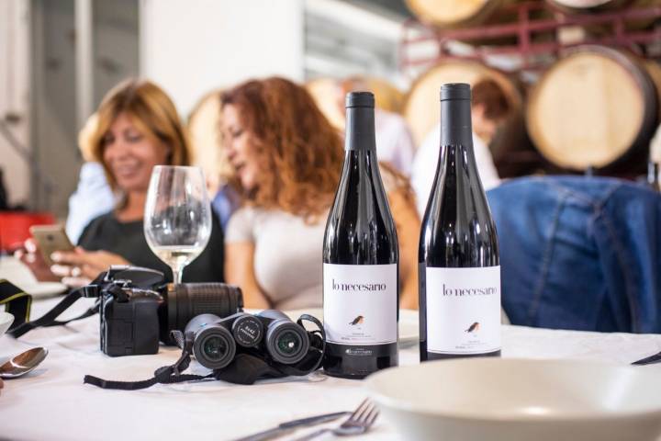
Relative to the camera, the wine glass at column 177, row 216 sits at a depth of 5.0 feet.
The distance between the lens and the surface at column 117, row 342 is 4.5 feet.
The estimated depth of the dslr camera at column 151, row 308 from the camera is 4.5 feet.
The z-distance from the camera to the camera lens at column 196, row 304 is 4.6 feet.
